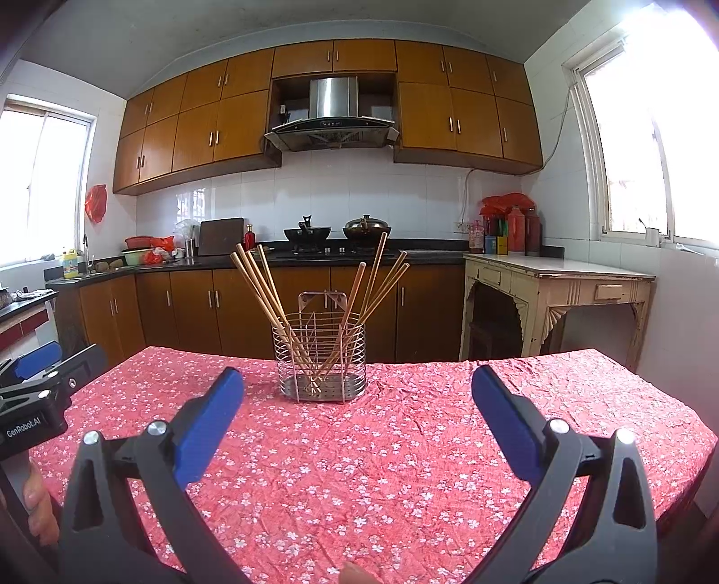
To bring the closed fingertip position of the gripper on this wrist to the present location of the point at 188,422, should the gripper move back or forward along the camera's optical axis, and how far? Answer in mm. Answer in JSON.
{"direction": "back", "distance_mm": 60}

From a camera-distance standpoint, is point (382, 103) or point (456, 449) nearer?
point (456, 449)

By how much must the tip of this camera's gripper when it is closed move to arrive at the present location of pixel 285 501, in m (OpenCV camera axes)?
(-0.076, 0.176, 0.086)

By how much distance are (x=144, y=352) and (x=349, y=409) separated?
52.7 cm

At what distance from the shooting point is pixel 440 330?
156.2cm

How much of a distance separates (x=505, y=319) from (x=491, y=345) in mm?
304

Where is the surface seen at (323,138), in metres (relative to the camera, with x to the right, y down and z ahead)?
(-0.231, -1.030, 1.622)

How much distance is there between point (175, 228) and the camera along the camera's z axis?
194.5 centimetres

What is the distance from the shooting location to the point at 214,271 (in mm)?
1495

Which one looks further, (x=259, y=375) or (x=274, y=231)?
(x=274, y=231)

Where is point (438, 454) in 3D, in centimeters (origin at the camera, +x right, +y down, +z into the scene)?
(9.8, 19.8, 28.6)

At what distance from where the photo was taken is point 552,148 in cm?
137.0

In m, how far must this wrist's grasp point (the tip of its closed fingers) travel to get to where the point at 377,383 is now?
0.365

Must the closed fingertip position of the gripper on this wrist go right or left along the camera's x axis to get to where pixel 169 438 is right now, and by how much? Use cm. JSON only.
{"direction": "left", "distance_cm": 5.8}

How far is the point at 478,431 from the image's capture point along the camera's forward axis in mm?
320

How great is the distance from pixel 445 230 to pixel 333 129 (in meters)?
1.088

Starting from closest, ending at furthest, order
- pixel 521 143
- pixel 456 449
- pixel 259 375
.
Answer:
pixel 456 449 → pixel 259 375 → pixel 521 143

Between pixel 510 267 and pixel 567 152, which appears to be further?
pixel 567 152

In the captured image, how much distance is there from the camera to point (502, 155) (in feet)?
4.990

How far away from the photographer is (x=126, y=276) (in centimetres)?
142.7

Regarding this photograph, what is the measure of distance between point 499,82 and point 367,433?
2.282 metres

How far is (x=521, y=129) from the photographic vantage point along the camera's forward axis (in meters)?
1.469

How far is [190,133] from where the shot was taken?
149.8cm

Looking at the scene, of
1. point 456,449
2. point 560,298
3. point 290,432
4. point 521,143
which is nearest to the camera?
point 456,449

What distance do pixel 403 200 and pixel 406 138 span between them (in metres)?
0.510

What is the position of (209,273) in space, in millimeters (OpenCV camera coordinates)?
(-903, -117, 1498)

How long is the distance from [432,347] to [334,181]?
134.5cm
